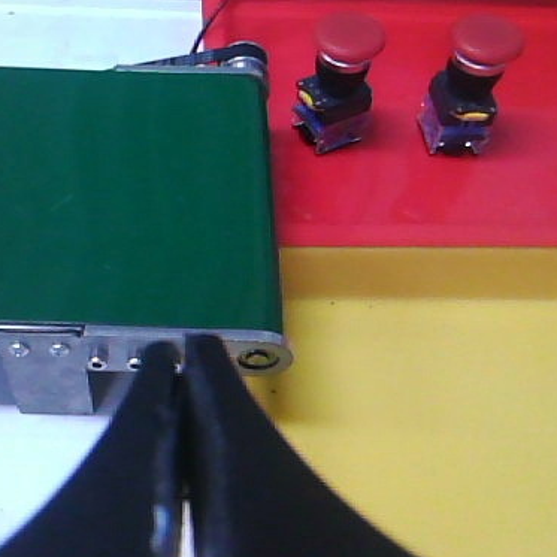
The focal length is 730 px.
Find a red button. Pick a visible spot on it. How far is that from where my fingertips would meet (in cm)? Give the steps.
Where the fingertips would meet: pixel (196, 398), depth ≈ 11.7 cm
Red button: pixel (350, 38), depth ≈ 38.0 cm
Ahead = object depth - fingertip depth = 38.0 - 11.7 = 26.3 cm
Right of the fingertips ≈ 8.6 cm
Down from the fingertips ≈ -11.3 cm
Straight-line distance = sqrt(ahead^2 + right^2 + down^2) = sqrt(26.3^2 + 8.6^2 + (-11.3)^2) = 29.9 cm
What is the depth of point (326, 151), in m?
0.43
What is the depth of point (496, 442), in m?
0.32
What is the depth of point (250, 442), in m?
0.08
